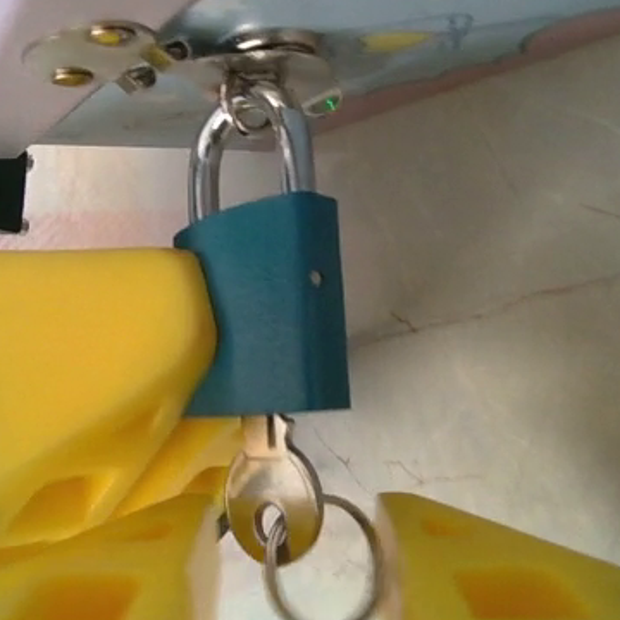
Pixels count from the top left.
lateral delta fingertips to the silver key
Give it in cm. 0.3cm to the left.
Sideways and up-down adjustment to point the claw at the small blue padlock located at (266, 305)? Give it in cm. 0.3cm to the left; 3.5cm up.
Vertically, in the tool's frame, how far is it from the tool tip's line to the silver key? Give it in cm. 1.1cm up.
